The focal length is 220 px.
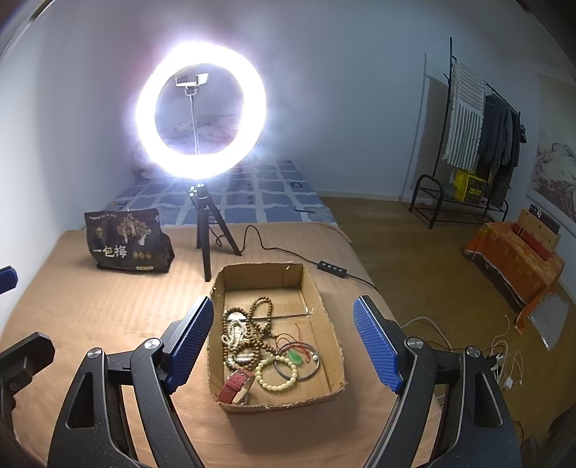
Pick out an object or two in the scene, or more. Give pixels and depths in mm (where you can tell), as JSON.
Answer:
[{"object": "green pendant", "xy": [295, 356], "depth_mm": 311}, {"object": "metal bangle", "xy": [306, 372]}, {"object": "red watch strap", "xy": [235, 387], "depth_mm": 216}, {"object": "cream bead bracelet", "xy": [277, 376]}, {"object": "tripod", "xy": [203, 230], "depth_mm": 448}, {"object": "shallow cardboard box", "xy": [325, 324], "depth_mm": 324}]

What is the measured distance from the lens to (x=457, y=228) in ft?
5.165

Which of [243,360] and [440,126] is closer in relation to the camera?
[243,360]

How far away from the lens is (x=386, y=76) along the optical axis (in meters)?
1.305

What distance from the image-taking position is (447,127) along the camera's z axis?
1234 mm

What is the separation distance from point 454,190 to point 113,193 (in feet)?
8.006

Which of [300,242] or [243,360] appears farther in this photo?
[300,242]

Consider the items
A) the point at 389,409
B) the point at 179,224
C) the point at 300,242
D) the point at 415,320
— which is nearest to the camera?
the point at 389,409

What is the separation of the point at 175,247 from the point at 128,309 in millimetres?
230

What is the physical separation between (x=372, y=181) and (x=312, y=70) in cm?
109.0

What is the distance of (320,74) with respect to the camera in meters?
1.299

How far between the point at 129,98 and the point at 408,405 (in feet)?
4.708

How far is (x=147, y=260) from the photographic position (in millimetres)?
433

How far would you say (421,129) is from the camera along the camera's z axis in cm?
157.4

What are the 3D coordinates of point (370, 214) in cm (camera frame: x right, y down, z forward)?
(68.4, -19.6, 164.2)

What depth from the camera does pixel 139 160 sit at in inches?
38.83

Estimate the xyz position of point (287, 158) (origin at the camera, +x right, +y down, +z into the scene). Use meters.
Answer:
(0.027, -0.617, 1.611)

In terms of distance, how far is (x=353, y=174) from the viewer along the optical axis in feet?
5.882
